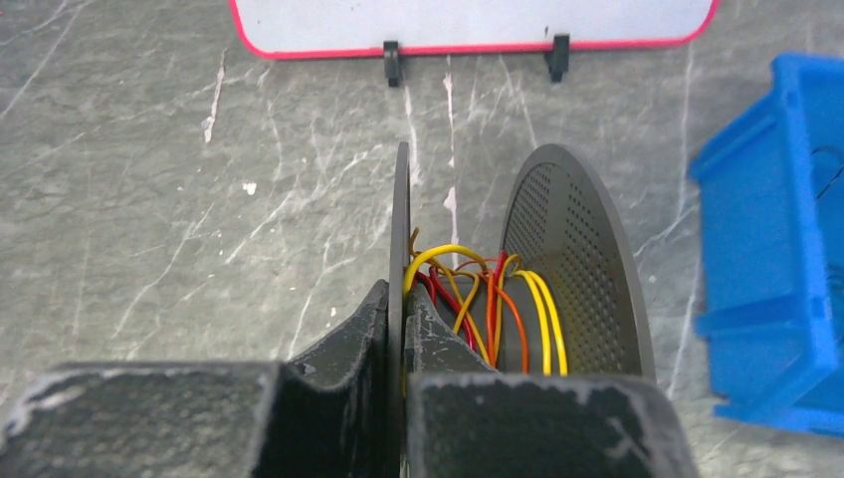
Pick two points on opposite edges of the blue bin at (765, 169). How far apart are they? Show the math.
Physical size ≈ 21.8 cm
Edge pixels: (766, 95), (766, 425)
Apparent size = 425 - 95 = 330 px
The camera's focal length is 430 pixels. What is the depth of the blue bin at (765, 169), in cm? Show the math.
Distance from the camera = focal length · physical size / apparent size = 430 · 21.8 / 330 = 28.4 cm
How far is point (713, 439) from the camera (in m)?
0.317
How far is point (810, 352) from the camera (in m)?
0.230
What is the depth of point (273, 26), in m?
0.382
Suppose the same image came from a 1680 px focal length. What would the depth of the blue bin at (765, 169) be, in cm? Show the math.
Distance from the camera = focal length · physical size / apparent size = 1680 · 21.8 / 330 = 111.0 cm
